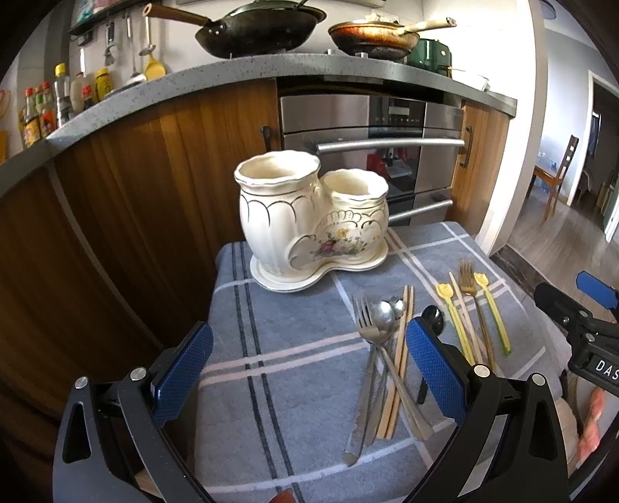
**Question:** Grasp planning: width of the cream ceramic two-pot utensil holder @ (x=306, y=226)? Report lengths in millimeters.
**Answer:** 161

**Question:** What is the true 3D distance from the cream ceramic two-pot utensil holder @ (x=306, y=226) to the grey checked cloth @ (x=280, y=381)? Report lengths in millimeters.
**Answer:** 157

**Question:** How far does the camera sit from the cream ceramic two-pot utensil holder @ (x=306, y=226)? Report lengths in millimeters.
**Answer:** 230

